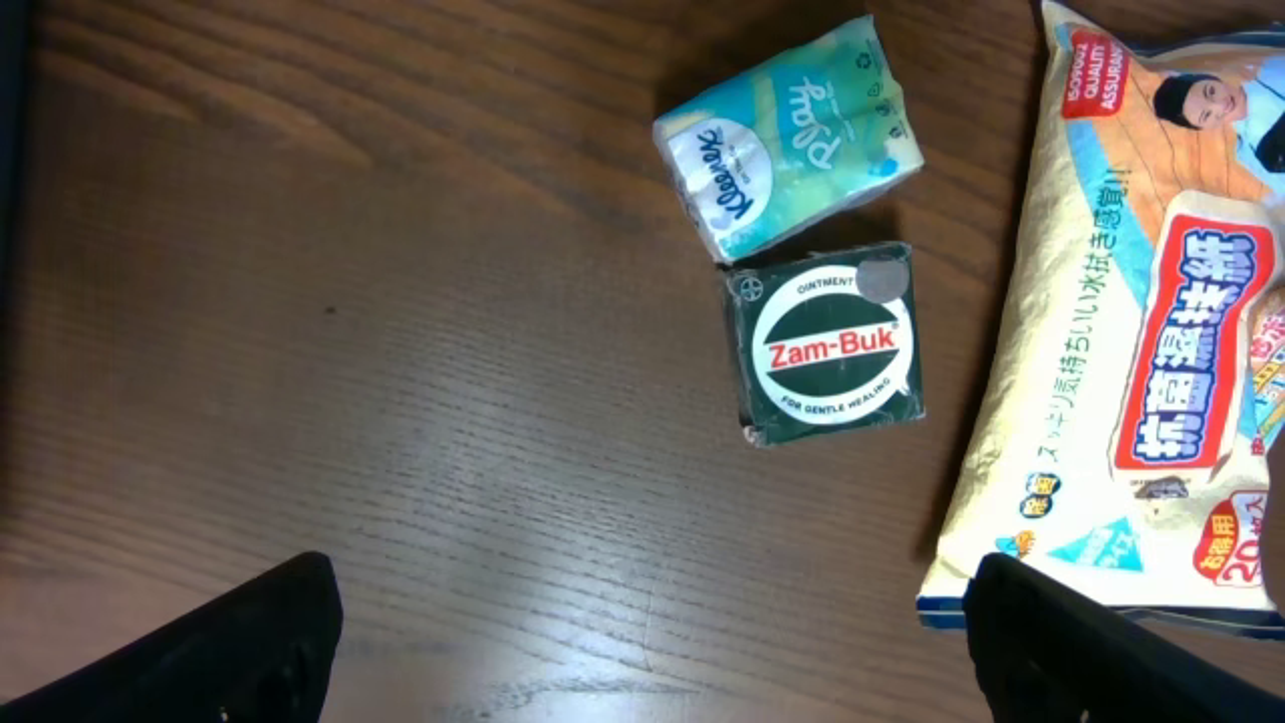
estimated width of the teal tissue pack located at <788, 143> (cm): 5.1
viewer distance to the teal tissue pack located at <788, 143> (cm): 20.3
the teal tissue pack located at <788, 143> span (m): 0.075
